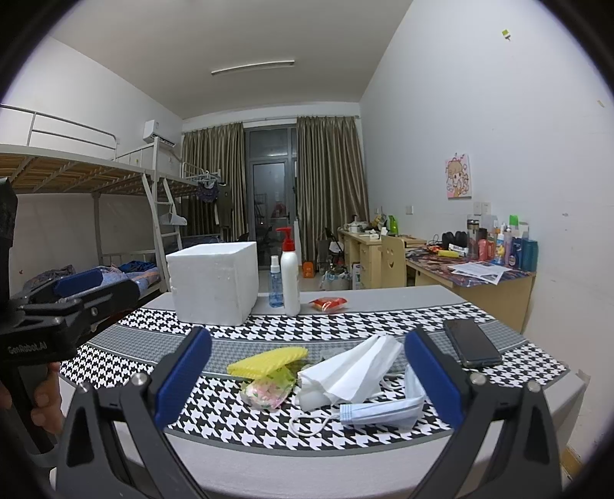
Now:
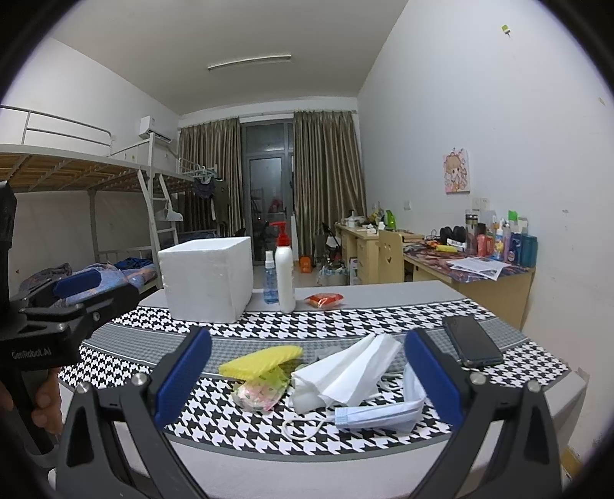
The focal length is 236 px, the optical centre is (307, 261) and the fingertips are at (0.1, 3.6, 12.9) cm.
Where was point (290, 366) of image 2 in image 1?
[296, 366]
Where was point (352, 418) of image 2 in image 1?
[356, 414]
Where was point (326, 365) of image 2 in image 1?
[331, 365]
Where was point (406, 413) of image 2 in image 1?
[407, 410]
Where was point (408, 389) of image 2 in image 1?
[410, 388]
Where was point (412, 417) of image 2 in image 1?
[413, 413]
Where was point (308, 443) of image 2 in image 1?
[314, 439]
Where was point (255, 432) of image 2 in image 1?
[262, 429]
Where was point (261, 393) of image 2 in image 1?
[269, 392]
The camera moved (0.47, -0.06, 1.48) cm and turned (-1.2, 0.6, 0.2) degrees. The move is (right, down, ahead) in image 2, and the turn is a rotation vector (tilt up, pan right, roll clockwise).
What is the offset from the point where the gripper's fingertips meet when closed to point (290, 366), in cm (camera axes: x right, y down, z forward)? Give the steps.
Same point in image 1: (296, 366)
Lens distortion: small
With the camera's turn undone = (296, 366) rotated by (1.2, -0.6, -0.2) degrees = (294, 360)
Shift in y = 360 - 366 = -6 px, too small to triangulate
Estimated depth ≈ 30.3 cm
Right of the camera ≈ -2.4 cm
Down from the camera ≈ 14.5 cm
From the fingertips = (right, down, depth) - fingertips = (-2.4, 14.5, 30.3) - (0.1, 3.6, 12.9) = (-2.5, 10.9, 17.4) cm
Would the fingertips close on that exact spot? no
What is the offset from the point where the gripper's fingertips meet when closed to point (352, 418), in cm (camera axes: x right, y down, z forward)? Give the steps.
Same point in image 1: (356, 414)
Lens distortion: too large to triangulate
Estimated depth ≈ 18.8 cm
Right of the camera ≈ 4.4 cm
Down from the camera ≈ 15.2 cm
From the fingertips = (right, down, depth) - fingertips = (4.4, 15.2, 18.8) - (0.1, 3.6, 12.9) = (4.3, 11.6, 5.9) cm
Would the fingertips close on that exact spot? no
